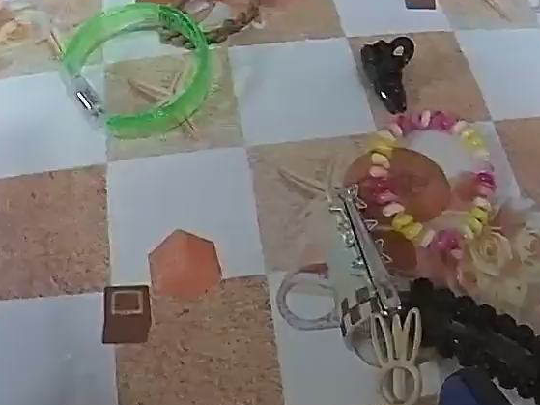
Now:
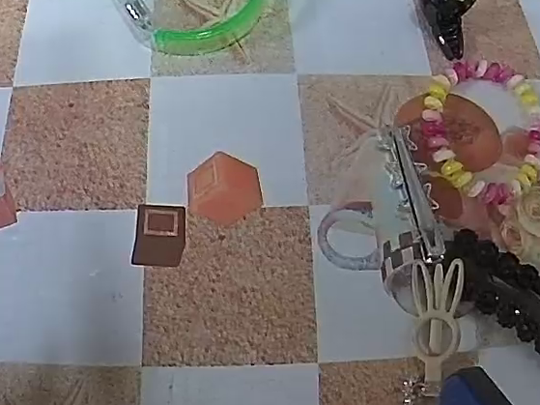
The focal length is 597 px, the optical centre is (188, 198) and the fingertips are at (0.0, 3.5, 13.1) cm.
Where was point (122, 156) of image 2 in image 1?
[85, 241]
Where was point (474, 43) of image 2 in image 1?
[417, 95]
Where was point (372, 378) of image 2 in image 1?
out of view
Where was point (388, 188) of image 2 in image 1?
[342, 248]
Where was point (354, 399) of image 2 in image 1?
out of view
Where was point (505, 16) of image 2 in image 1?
[447, 63]
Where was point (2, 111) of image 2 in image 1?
out of view
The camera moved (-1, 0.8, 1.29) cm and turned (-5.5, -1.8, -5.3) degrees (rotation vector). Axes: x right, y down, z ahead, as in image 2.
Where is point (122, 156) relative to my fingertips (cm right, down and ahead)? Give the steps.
Match in image 1: (85, 241)
Lens distortion: small
With the camera's turn undone = (85, 241) rotated by (5.5, 1.8, 5.3) degrees = (103, 175)
Shift in x = 103 - 122 = -19 px
Pixels from centre = 103 - 188 = -85 px
Depth = (focal length × move right - pixels from centre × move ahead) / shift = (597 × (-1) - (-85) × 1.29) / (-19) = (-597 - (-109.65)) / (-19) = -487.35 / (-19) = 25.7 cm
Right of the camera = (x - centre x) × depth / focal length = (122 - 188) × 25.7 / 597 = -2.8 cm
Down from the camera = (y - centre y) × depth / focal length = (156 - 198) × 25.7 / 597 = -1.8 cm
Offset = (right, down, depth) - fingertips = (-2.8, -1.8, 25.7) - (0.0, 3.5, 13.1) = (-2.8, -5.3, 12.6) cm
Between the fingers? no
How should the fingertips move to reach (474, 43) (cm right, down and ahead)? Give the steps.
Match in image 1: (417, 95)
Lens distortion: too large to triangulate
Depth by eye ≈ 26.8 cm
Right of the camera ≈ 14.4 cm
Down from the camera ≈ -7.8 cm
Offset = (right, down, depth) - fingertips = (14.4, -7.8, 26.8) - (0.0, 3.5, 13.1) = (14.4, -11.3, 13.7) cm
Between the fingers? no
